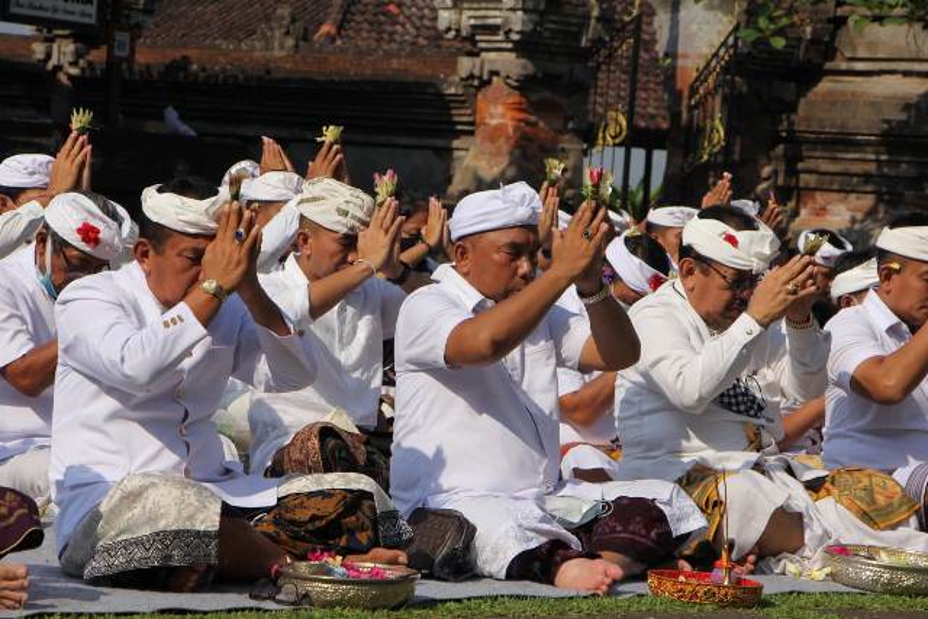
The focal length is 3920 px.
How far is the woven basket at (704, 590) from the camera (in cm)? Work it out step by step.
Opposite edges: (647, 582), (763, 594)
Real size ≈ 38.3 cm
Apparent size = √((763 - 647)² + (594 - 582)²) = 117 px
Depth = focal length · real size / apparent size = 3920 · 38.3 / 117 = 1283.2 cm
